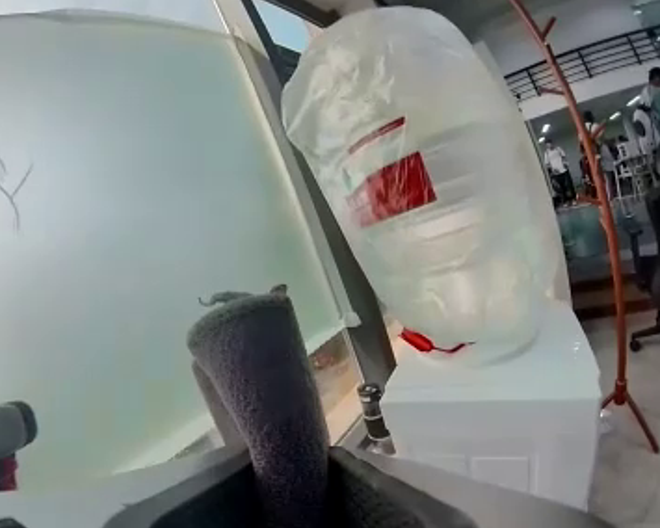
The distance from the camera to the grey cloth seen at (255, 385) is 0.08 m.
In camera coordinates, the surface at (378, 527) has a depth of 0.06 m.
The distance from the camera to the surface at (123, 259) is 0.53 m.
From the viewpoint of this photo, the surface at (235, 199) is 0.81 m away.
